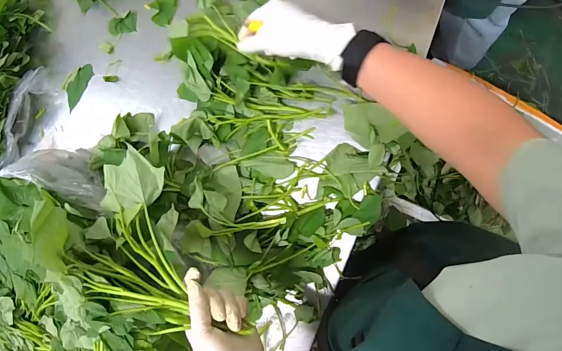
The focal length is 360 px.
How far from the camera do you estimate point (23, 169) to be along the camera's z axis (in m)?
0.427

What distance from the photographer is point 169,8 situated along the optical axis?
555 mm

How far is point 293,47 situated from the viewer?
0.379m

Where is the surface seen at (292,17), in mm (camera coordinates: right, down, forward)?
(10, -178, 373)

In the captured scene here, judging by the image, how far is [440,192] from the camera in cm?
97.3

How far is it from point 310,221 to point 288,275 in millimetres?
85

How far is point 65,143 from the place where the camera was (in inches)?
24.73

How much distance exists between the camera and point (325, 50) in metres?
0.355

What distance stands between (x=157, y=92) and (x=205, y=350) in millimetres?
421

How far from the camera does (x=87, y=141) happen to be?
60.9 cm

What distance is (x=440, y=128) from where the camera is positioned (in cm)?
30.8

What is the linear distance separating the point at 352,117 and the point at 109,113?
1.403 ft

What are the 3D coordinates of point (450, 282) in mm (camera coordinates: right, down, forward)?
(112, 69, 211)

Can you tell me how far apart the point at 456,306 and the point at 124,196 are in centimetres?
35.6

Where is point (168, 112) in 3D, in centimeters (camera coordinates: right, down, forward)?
(-18.3, -10.5, 55.9)

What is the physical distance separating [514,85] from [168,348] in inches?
55.48

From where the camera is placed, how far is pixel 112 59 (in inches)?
23.14
